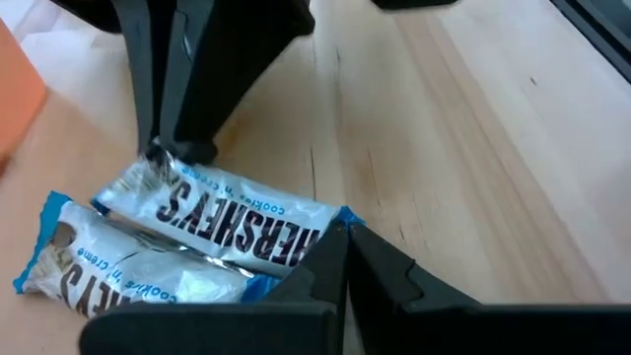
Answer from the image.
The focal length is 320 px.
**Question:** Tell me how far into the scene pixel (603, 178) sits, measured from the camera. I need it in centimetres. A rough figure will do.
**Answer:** Approximately 11 centimetres.

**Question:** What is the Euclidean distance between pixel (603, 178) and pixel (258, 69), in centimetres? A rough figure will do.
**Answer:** 13 centimetres

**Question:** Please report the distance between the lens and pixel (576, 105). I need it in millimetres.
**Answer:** 135 millimetres or so.

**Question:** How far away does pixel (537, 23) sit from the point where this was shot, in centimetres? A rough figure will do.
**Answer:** 17 centimetres.

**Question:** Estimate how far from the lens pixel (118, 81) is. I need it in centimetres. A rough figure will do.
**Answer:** Roughly 16 centimetres from the viewpoint.

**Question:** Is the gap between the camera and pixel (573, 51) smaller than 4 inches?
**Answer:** no

